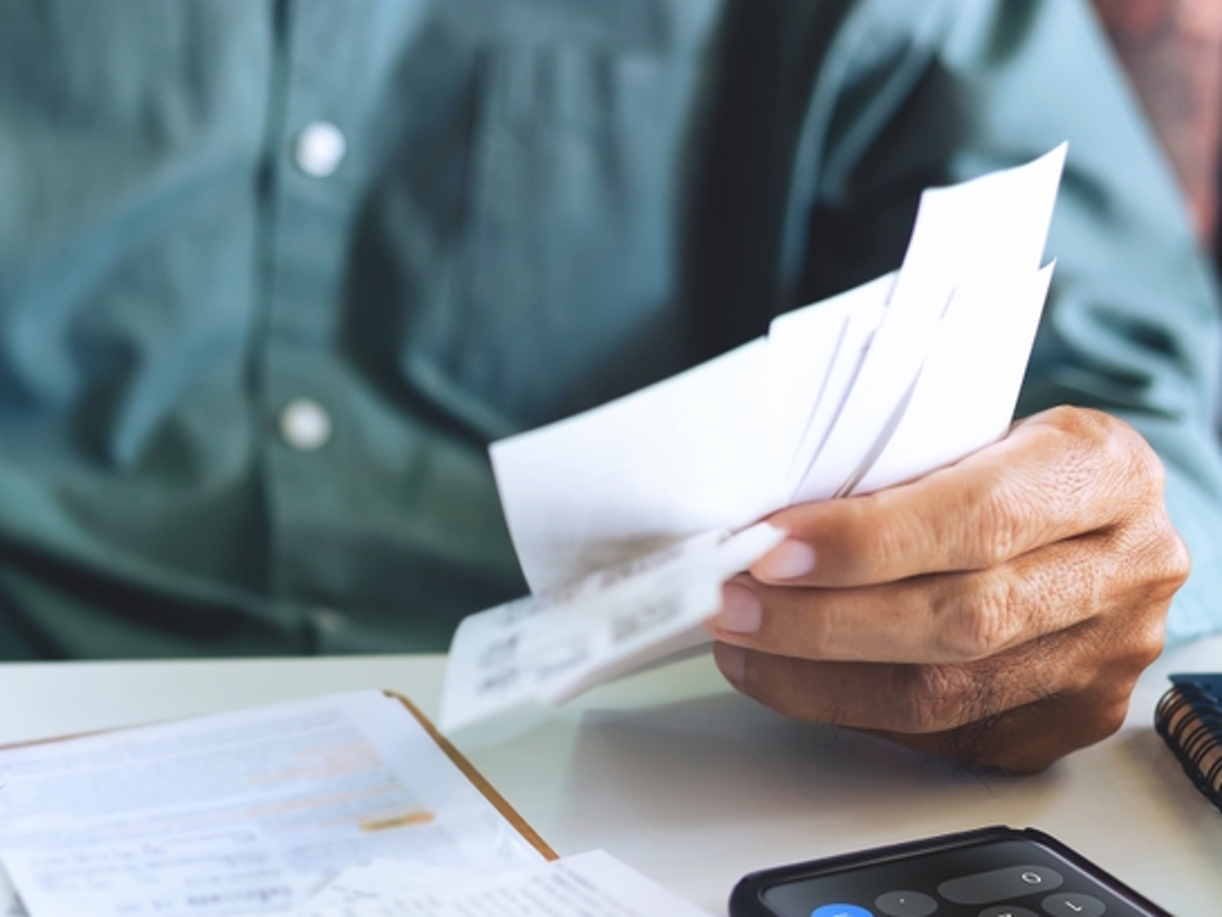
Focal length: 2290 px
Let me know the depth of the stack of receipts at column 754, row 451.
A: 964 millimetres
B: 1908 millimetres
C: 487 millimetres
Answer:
C
